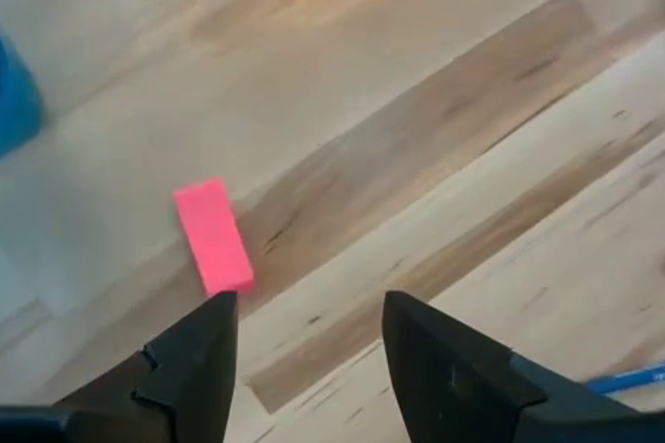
> If the gripper were to line up with the pink eraser, would it shift left or right? Reply in plain English.
Hmm, left.
> What is the remaining forward travel for the fingers to reach the pink eraser? A rough figure will do. Reply in plain English.
89 mm.
